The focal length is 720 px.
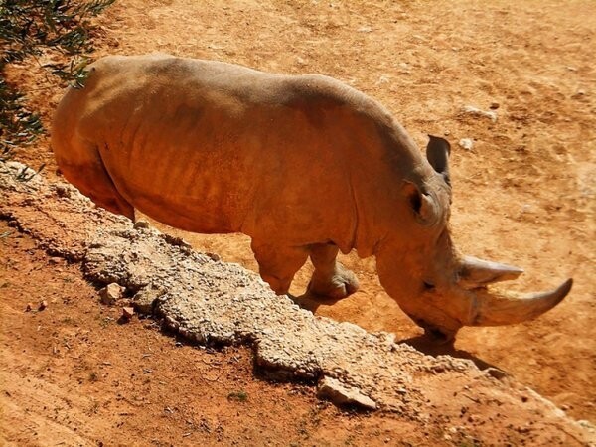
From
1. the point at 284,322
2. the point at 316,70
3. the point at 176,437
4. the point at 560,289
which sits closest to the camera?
the point at 176,437

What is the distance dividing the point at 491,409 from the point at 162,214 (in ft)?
13.5

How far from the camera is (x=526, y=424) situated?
436cm

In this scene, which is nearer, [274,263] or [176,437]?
[176,437]

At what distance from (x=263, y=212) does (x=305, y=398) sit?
2.54 meters

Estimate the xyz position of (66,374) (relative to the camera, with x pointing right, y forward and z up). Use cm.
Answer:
(-140, 438, -92)

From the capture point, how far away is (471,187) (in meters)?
9.42

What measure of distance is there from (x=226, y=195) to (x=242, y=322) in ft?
7.36

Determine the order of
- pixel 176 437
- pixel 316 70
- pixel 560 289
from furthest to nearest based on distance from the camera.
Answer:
1. pixel 316 70
2. pixel 560 289
3. pixel 176 437

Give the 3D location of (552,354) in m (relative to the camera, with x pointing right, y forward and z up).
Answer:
(2.48, 7.04, -1.27)

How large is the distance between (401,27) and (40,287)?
30.2 ft

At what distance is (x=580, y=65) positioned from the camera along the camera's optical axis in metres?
11.4

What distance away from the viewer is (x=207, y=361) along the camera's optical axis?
4602 mm

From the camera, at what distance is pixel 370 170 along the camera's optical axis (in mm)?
6324

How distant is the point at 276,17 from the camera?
12.8 meters

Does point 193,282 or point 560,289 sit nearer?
point 193,282

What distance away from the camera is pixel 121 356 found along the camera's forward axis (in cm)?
456

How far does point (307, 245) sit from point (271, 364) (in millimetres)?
2483

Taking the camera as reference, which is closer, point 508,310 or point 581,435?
point 581,435

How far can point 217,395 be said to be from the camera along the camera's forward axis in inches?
172

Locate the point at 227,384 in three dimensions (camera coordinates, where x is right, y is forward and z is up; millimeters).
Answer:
(-430, 4449, -992)

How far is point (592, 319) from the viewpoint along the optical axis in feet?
24.4

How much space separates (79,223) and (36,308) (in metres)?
1.01
